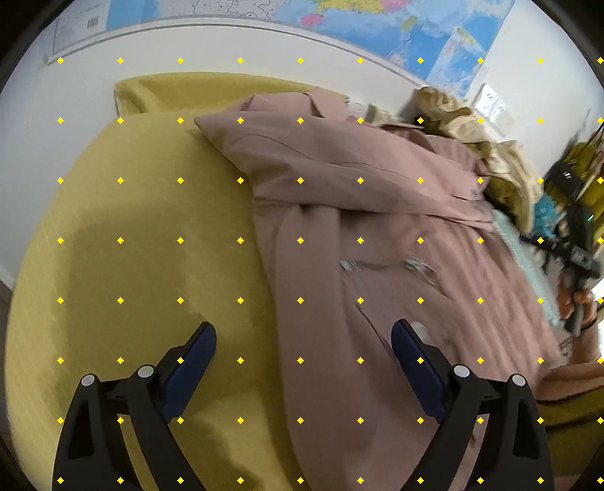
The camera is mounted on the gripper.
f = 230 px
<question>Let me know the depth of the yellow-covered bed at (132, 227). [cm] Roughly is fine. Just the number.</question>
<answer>14</answer>
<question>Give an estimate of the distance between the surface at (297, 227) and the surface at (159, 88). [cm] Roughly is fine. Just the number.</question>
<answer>38</answer>
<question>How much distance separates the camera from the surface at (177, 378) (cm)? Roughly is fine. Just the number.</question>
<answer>7</answer>
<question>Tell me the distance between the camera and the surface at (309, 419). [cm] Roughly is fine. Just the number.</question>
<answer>9</answer>
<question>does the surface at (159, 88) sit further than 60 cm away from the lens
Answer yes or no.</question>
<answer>No</answer>
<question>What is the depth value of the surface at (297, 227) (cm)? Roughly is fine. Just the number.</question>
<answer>15</answer>
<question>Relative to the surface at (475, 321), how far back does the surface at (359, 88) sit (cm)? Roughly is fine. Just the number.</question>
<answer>20</answer>
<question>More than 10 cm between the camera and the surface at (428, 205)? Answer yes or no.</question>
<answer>Yes</answer>
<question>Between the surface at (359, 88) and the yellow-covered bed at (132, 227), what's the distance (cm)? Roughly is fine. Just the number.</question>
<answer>46</answer>
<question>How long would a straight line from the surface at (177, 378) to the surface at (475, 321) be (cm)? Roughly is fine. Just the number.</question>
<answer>23</answer>
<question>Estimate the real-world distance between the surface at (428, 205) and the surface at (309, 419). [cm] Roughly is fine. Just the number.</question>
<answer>23</answer>
